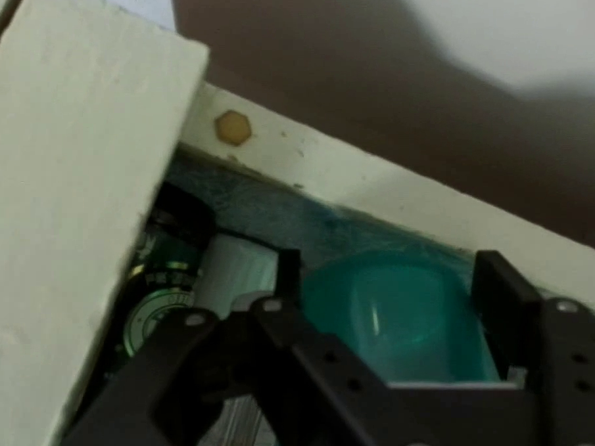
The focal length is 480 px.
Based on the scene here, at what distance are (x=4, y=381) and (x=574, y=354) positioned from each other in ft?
0.387

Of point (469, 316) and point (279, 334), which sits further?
point (469, 316)

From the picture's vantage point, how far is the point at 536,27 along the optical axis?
0.617 ft

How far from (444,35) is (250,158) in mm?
115

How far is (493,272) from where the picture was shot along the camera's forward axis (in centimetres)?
14.8

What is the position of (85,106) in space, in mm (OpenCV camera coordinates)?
(-51, -28, 117)

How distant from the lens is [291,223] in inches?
7.52

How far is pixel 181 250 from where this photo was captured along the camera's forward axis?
0.190m

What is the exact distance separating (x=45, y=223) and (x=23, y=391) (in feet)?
0.120

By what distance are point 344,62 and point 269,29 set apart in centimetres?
4.1

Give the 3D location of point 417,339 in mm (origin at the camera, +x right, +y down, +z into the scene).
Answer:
(39, 38, 155)

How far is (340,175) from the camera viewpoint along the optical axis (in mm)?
158

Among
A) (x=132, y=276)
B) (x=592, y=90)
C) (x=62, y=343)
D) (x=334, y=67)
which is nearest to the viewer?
(x=62, y=343)

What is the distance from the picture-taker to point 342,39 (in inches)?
9.14

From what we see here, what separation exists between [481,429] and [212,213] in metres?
0.147

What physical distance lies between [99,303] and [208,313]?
0.025 metres

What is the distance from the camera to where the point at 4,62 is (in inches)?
4.45

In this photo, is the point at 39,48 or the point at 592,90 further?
the point at 592,90

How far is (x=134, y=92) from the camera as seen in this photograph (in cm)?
12.1

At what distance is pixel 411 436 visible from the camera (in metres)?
0.072

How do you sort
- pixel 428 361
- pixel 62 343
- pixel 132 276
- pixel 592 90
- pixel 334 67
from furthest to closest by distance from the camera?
pixel 334 67 > pixel 592 90 > pixel 132 276 > pixel 428 361 > pixel 62 343

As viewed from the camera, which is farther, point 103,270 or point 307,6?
point 307,6

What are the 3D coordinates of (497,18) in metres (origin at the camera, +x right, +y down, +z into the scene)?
(0.078, -0.080, 0.189)
